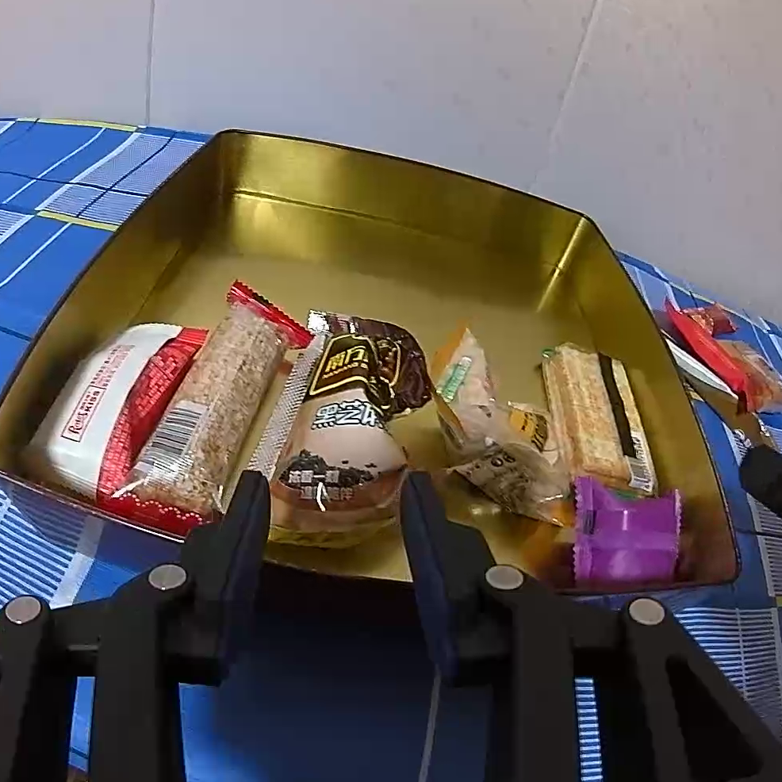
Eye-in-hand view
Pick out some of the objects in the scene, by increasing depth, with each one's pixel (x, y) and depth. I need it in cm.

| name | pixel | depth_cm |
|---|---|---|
| clear plastic snack packet | [185, 465] | 15.1 |
| purple wrapped candy | [619, 538] | 15.3 |
| red white snack packet | [87, 444] | 15.6 |
| brown packaged snack | [339, 471] | 15.8 |
| clear plastic snack packet | [508, 452] | 17.4 |
| brown packaged snack | [597, 423] | 21.1 |

